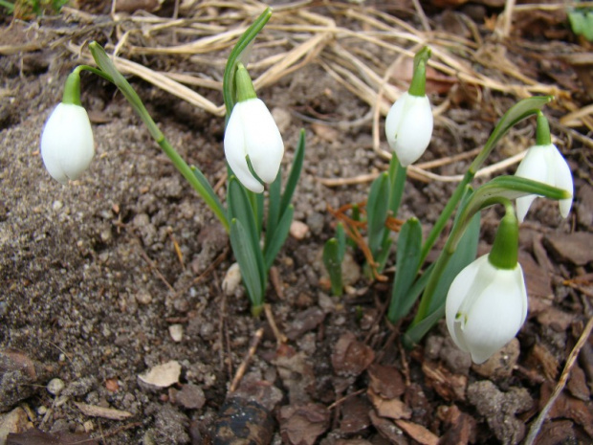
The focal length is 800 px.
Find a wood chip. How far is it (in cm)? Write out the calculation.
Position in the image: (102, 411)
Opposite edges: (74, 403), (130, 416)
Span in the image = √((130 - 74)² + (416 - 403)²) = 57 px
Real span ≈ 1.9 cm
Depth = focal length · real span / span in the image = 800 · 1.9 / 57 = 26.7 cm
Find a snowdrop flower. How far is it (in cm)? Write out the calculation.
Position in the image: (489, 296)
Opposite edges: (472, 359), (510, 202)
Span in the image = √((510 - 472)² + (359 - 202)²) = 162 px
Real span ≈ 4.1 cm
Depth = focal length · real span / span in the image = 800 · 4.1 / 162 = 20.2 cm
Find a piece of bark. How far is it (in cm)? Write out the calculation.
Position in the image: (351, 356)
Opposite edges: (347, 376), (354, 335)
Span in the image = √((354 - 347)² + (376 - 335)²) = 42 px
Real span ≈ 1.4 cm
Depth = focal length · real span / span in the image = 800 · 1.4 / 42 = 26.7 cm
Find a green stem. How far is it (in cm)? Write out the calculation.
Position in the image: (154, 128)
Opposite edges: (91, 42), (229, 230)
Span in the image = √((229 - 91)² + (230 - 42)²) = 233 px
Real span ≈ 7.2 cm
Depth = focal length · real span / span in the image = 800 · 7.2 / 233 = 24.7 cm
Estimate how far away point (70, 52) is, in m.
0.316
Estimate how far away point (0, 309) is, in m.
0.259
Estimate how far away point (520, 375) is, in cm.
27.7
